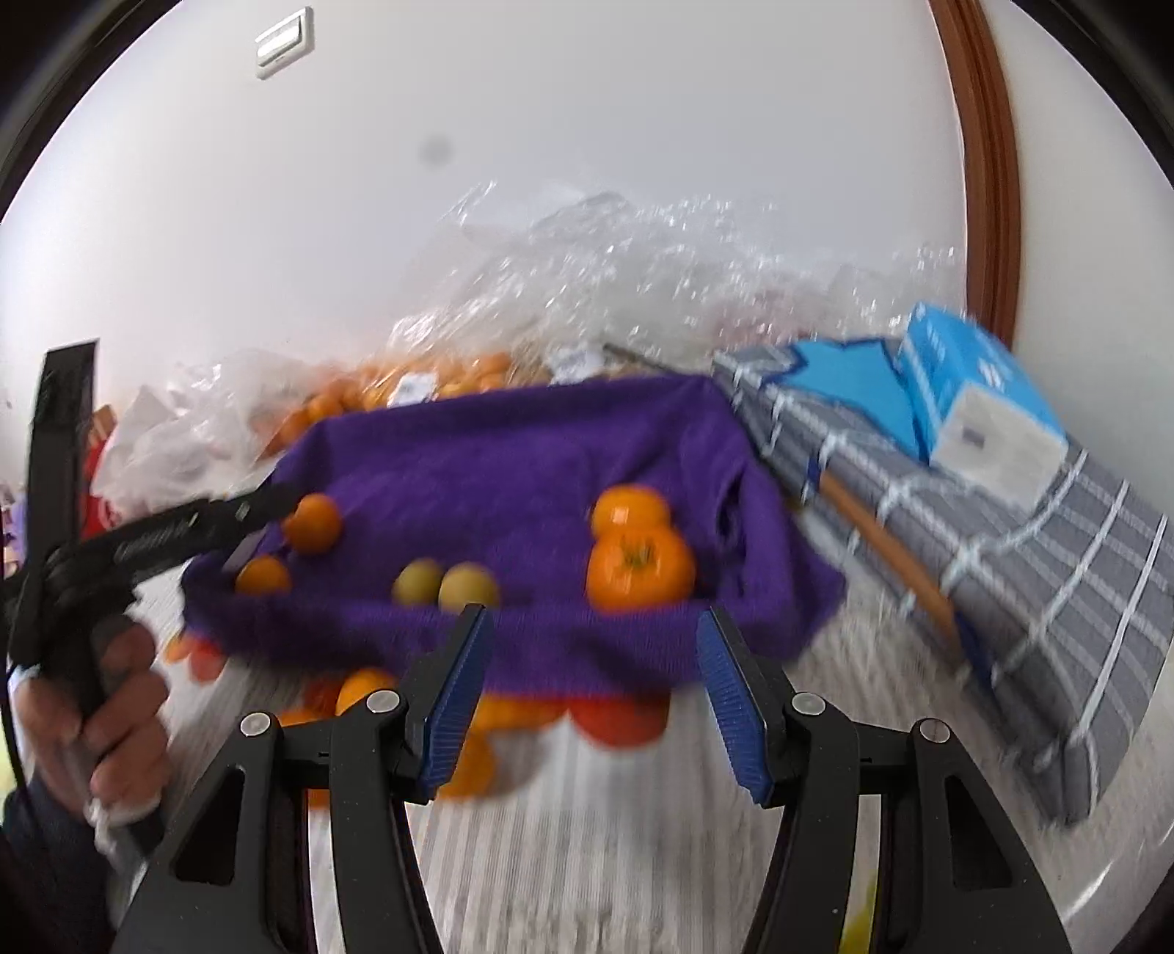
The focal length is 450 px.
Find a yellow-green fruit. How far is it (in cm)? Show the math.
Location: (467, 584)
Edge pixels: (438, 591), (496, 582)
Size in pixels = sqrt((496 - 438)^2 + (591 - 582)^2) = 59 px
Actual size ≈ 2.6 cm
Depth = focal length * actual size / size in pixels = 450 * 2.6 / 59 = 19.8 cm
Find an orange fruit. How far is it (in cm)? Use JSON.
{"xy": [312, 528], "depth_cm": 23.5}
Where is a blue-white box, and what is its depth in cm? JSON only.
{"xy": [955, 405], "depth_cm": 17.4}
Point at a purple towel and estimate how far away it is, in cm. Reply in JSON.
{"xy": [499, 478], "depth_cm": 28.5}
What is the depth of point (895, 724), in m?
0.126
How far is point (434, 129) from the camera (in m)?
0.329
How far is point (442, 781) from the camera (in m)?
0.066
